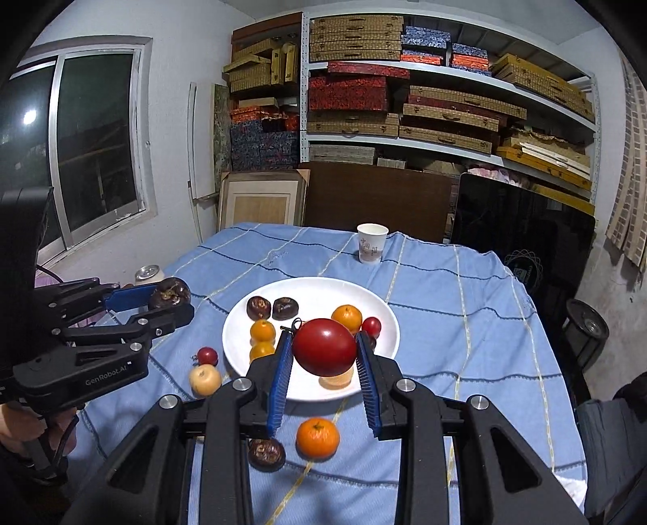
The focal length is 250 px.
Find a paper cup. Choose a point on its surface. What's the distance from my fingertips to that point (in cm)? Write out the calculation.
Where the fingertips would meet: pixel (327, 344), depth ≈ 12.9 cm
Paper cup: pixel (371, 236), depth ≈ 54.3 cm
Forward = object depth - fingertip depth = 54.3 - 12.9 = 41.4 cm
Right of the fingertips ≈ 10.2 cm
Down from the fingertips ≈ -12.4 cm
Total distance = √(forward² + right² + down²) = √(41.4² + 10.2² + (-12.4)²) = 44.4 cm
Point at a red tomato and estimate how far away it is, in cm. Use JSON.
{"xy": [324, 347], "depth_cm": 10.8}
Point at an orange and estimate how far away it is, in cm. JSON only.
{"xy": [318, 436], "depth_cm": 20.9}
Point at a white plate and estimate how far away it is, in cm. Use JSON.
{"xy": [318, 296], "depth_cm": 44.5}
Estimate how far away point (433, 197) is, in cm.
122.0
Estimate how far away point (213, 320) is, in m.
0.40
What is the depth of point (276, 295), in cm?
43.3
